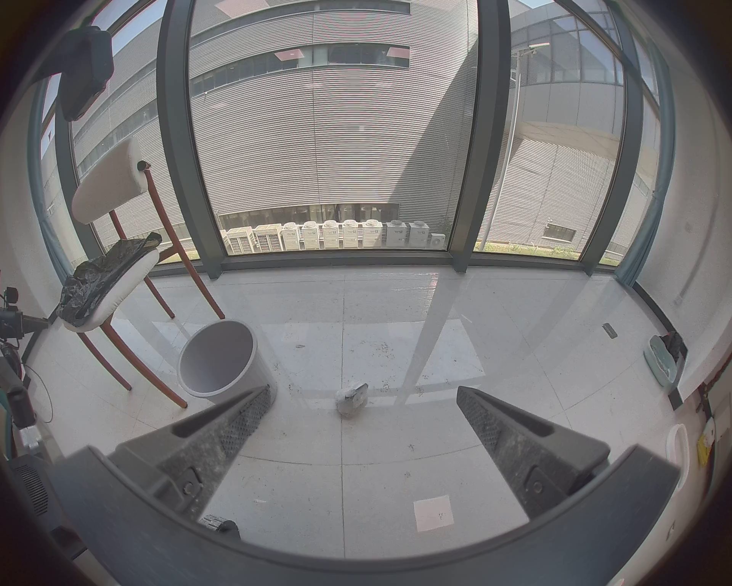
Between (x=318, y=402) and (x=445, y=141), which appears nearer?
(x=318, y=402)

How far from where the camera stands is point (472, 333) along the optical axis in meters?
0.77

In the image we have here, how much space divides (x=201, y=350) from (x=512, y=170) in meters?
1.63

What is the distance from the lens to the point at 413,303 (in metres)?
0.90

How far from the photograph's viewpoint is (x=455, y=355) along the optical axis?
2.254ft

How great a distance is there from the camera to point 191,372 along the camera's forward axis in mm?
389

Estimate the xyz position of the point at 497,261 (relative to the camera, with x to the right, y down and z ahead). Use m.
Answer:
(0.870, -0.221, 1.152)

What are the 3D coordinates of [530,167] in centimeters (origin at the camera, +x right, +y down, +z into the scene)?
(98.7, -76.7, 83.8)

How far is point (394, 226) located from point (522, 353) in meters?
0.90

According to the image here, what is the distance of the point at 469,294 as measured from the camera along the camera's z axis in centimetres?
95.5

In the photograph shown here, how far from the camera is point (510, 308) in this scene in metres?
0.88

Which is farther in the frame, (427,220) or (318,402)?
(427,220)

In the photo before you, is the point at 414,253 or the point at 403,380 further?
the point at 414,253

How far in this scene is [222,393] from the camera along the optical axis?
33.7 centimetres

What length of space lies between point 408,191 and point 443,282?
520 millimetres

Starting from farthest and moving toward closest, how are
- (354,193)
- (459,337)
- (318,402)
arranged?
1. (354,193)
2. (459,337)
3. (318,402)

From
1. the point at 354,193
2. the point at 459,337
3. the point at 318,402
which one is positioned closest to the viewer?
the point at 318,402

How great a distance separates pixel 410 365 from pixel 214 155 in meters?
1.36

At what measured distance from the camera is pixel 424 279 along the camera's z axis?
1.04 m

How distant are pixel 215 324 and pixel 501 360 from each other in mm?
990

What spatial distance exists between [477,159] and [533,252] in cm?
92.7

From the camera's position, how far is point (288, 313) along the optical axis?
2.748 ft

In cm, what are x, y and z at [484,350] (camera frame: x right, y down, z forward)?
(47.3, 22.0, 70.2)
